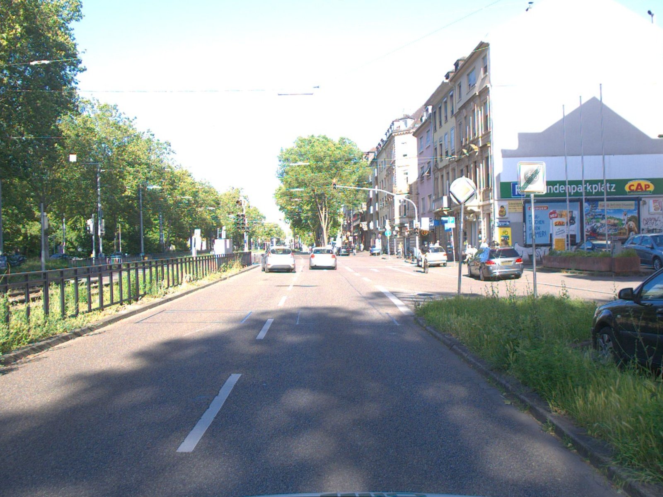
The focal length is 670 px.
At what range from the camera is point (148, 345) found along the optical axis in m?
10.1

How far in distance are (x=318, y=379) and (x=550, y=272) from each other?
2697cm

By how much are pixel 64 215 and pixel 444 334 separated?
7734cm

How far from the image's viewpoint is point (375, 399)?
6607mm

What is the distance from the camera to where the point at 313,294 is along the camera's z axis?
20675mm

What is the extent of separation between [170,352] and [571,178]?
38.5m

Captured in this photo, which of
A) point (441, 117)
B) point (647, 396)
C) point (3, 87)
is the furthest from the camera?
point (441, 117)

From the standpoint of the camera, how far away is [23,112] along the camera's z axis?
41023 mm

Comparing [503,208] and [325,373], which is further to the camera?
[503,208]

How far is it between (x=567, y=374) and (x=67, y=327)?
26.2ft

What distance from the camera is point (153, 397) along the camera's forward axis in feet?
21.8

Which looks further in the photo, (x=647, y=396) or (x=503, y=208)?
(x=503, y=208)

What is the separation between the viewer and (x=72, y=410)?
20.2 ft

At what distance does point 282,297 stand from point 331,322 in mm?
6034

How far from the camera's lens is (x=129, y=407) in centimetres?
634

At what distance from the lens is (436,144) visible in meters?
61.8

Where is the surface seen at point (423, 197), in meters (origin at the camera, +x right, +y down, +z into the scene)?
(9.70, -5.07, 70.13)

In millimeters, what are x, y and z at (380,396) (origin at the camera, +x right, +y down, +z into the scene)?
(490, 1426, 6750)

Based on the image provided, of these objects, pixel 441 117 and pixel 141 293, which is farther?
pixel 441 117

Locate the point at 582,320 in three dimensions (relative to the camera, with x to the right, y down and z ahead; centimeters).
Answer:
(430, 117, 1142)

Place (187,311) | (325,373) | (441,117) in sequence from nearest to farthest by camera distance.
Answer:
(325,373)
(187,311)
(441,117)

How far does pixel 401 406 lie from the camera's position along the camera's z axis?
21.0 feet

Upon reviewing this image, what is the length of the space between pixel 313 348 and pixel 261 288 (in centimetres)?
1407
